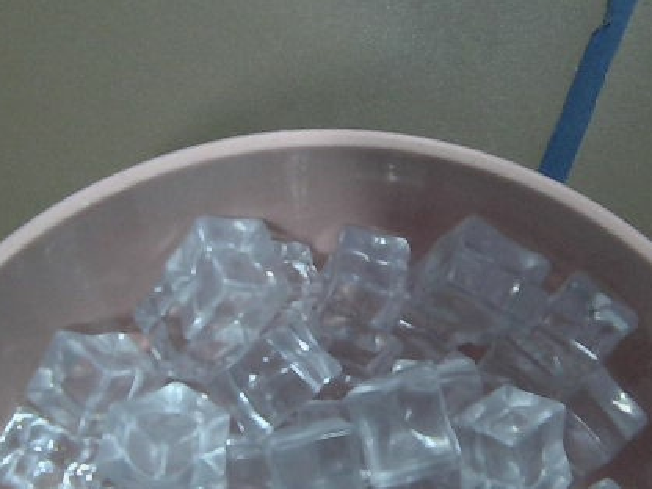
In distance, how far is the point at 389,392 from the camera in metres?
0.177

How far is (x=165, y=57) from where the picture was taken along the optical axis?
0.806 ft

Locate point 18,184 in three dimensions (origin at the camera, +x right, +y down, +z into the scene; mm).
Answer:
(-101, -20, 245)

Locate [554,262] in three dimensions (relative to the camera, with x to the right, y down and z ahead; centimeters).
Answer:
(5.4, 0.4, 16.8)

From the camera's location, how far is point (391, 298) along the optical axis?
7.27 inches

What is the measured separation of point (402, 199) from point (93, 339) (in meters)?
0.085

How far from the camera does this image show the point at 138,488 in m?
0.182

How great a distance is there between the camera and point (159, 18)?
0.247m

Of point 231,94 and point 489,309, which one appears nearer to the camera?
point 489,309

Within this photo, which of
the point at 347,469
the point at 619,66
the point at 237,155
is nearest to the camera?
the point at 237,155

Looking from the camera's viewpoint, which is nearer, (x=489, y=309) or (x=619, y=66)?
(x=489, y=309)

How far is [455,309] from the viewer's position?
17.8 cm

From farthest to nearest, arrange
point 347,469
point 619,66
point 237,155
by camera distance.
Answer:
1. point 619,66
2. point 347,469
3. point 237,155

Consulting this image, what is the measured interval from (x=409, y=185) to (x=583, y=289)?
48mm

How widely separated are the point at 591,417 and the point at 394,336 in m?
0.053

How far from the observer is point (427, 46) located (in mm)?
243

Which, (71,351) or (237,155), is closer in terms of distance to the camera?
(237,155)

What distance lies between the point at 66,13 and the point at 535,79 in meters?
0.157

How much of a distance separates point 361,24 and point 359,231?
9.1 centimetres

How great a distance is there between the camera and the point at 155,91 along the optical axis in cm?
24.5

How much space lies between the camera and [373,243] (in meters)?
0.185

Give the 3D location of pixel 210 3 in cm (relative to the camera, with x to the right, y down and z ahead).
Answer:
(-3.8, -8.0, 24.6)

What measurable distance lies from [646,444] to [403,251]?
0.080m
